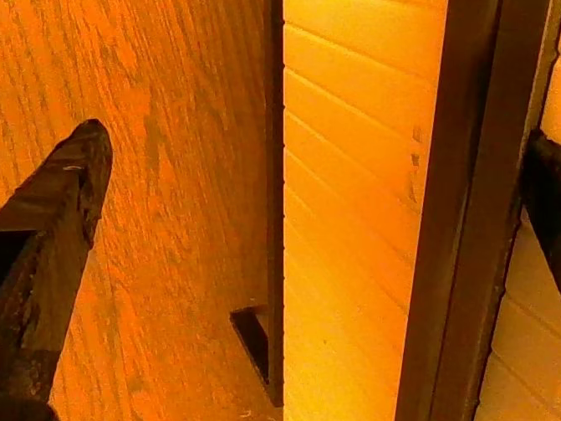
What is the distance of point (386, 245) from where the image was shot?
203mm

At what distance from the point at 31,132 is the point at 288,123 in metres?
0.182

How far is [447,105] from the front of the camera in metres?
0.132

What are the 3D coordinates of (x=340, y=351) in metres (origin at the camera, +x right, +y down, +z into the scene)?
(0.029, 0.068, 0.263)

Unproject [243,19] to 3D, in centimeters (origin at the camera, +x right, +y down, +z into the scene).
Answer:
(-2.5, -13.1, 36.0)

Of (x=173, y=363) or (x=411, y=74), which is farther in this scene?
(x=173, y=363)

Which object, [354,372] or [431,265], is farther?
[354,372]

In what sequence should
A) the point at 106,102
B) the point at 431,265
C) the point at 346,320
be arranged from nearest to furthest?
the point at 431,265
the point at 346,320
the point at 106,102

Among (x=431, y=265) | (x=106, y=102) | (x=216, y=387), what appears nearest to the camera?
(x=431, y=265)

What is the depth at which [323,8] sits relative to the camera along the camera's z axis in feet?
0.678

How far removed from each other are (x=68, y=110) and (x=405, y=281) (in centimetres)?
25.1

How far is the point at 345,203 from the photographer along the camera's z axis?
0.744 ft

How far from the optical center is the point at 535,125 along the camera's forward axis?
4.80 inches

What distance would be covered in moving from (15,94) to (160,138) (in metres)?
0.098

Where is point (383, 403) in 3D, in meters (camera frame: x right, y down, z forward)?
(0.044, 0.081, 0.232)

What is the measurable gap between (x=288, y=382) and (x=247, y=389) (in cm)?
18.2

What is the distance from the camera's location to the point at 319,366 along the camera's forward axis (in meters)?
0.296

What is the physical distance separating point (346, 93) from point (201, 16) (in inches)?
7.22

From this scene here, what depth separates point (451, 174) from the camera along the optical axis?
0.137 metres

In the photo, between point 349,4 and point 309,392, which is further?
point 309,392

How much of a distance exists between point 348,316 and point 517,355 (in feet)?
0.355

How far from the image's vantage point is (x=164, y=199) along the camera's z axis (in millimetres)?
400

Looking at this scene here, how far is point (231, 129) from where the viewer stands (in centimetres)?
39.5
